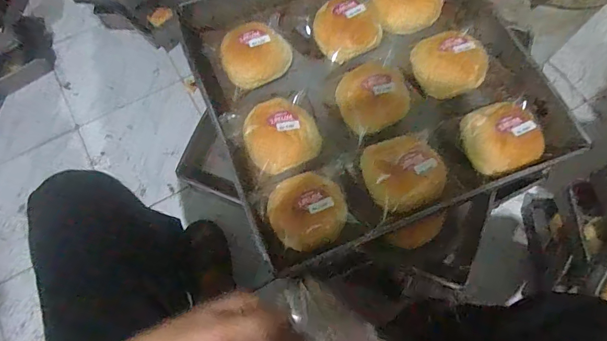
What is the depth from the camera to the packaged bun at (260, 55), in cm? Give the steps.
Edge pixels: (219, 55), (293, 55)
Physical size across the line of sight ≈ 10.4 cm
Size in pixels = 293 − 219 = 74 px
Focal length ≈ 380 px
Depth = focal length × physical size ÷ size in pixels = 380 × 10.4 ÷ 74 = 53.4 cm
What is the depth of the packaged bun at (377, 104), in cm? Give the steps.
Edge pixels: (339, 113), (405, 80)
Physical size across the line of sight ≈ 9.9 cm
Size in pixels = √((405 − 339)² + (113 − 80)²) = 74 px
Depth = focal length × physical size ÷ size in pixels = 380 × 9.9 ÷ 74 = 50.8 cm
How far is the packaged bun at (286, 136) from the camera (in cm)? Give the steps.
Edge pixels: (245, 150), (315, 122)
Physical size across the line of sight ≈ 10.0 cm
Size in pixels = √((315 − 245)² + (150 − 122)²) = 75 px
Depth = focal length × physical size ÷ size in pixels = 380 × 10.0 ÷ 75 = 50.7 cm
